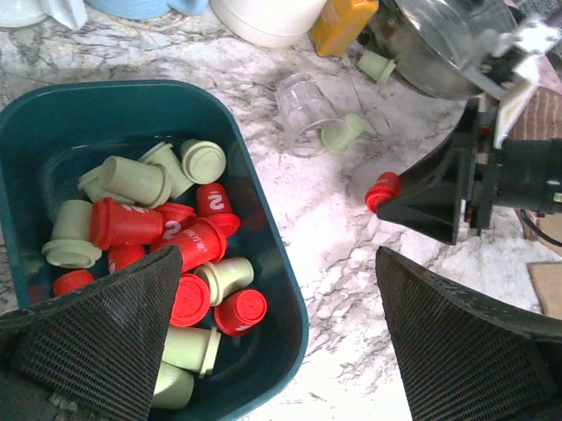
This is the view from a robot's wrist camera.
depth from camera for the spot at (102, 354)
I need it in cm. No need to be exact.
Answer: Measured from the camera, the spot at (102, 354) is 9 cm away.
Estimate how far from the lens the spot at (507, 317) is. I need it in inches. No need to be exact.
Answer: From where the picture was taken, the spot at (507, 317) is about 3 in away.
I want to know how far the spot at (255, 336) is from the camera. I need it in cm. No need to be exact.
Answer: The z-distance from the camera to the spot at (255, 336) is 29 cm.
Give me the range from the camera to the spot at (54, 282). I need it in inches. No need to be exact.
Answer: The depth of the spot at (54, 282) is 9 in.
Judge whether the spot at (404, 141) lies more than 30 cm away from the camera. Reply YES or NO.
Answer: YES
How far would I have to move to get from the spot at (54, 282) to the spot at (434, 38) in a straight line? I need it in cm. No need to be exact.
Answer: The segment joining the spot at (54, 282) and the spot at (434, 38) has a length of 64 cm.
